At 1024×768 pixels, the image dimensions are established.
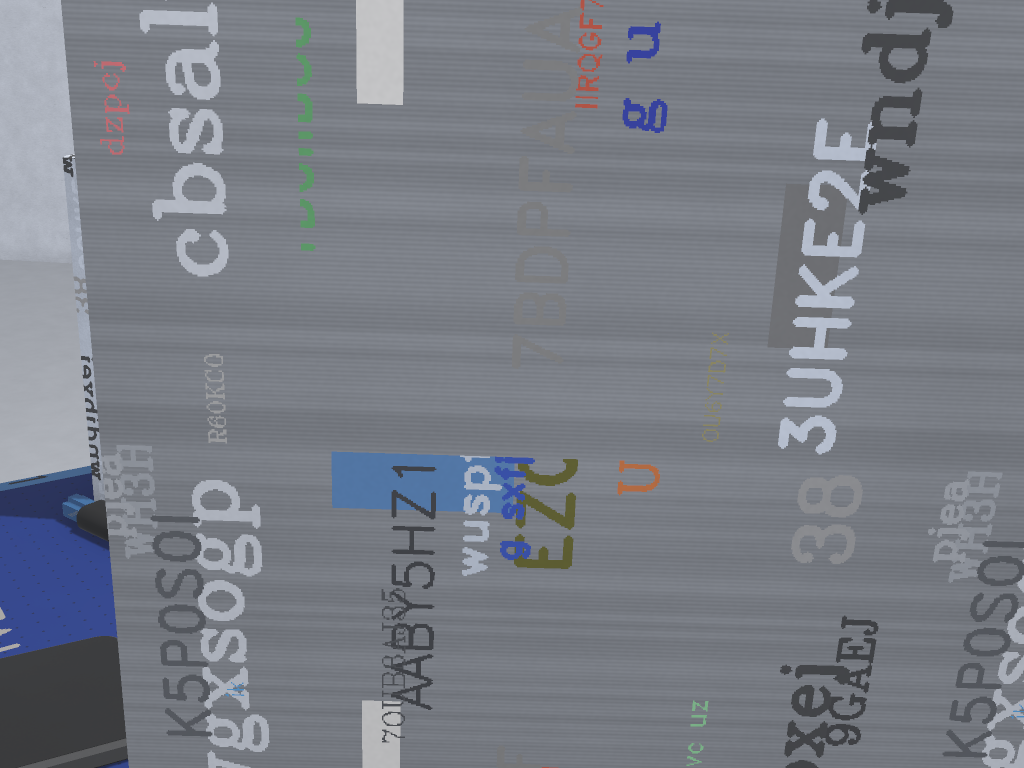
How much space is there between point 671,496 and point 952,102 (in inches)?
2.27

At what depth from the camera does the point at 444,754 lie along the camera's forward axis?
15.9cm

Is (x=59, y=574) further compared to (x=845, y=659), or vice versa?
(x=59, y=574)

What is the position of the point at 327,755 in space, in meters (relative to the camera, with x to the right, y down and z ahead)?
(-0.026, 0.052, 0.159)

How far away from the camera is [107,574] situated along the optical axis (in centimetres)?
50.0

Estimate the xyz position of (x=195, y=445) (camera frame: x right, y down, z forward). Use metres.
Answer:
(-0.040, 0.008, 0.143)

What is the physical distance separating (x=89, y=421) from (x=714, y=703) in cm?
44.6

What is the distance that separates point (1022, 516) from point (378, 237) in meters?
0.09

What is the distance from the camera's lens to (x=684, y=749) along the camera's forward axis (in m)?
0.16

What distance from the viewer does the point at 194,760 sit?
0.16m

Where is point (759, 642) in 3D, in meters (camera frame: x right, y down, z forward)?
(0.033, 0.035, 0.153)

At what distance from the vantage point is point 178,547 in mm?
148

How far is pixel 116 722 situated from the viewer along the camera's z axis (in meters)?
0.39

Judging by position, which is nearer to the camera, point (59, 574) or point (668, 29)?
point (668, 29)

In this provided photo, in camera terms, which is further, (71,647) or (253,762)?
(71,647)

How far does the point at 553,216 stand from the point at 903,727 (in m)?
0.09

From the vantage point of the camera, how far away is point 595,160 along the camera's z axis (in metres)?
0.13

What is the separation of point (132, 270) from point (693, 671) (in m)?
0.09

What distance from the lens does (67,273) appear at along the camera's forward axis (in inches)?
151.57

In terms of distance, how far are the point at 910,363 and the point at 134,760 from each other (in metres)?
0.12

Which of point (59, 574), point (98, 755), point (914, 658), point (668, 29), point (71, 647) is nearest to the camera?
point (668, 29)

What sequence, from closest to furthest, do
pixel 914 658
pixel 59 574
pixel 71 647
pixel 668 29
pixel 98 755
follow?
pixel 668 29
pixel 914 658
pixel 98 755
pixel 71 647
pixel 59 574

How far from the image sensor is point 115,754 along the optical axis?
1.242ft
